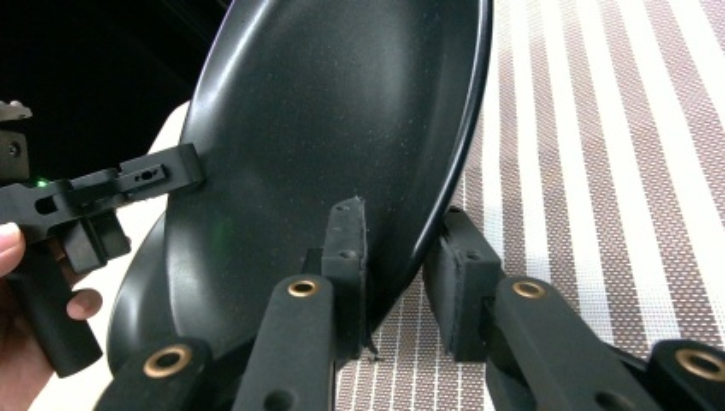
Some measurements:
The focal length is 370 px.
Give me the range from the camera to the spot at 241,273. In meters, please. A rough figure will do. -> 0.18 meters
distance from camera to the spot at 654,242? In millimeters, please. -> 166 millimeters
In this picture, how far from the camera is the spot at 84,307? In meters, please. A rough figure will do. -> 0.22 meters
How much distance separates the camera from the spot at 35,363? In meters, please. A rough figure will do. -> 0.22 meters
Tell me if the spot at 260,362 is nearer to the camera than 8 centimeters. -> yes
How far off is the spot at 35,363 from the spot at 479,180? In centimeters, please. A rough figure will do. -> 29 centimeters
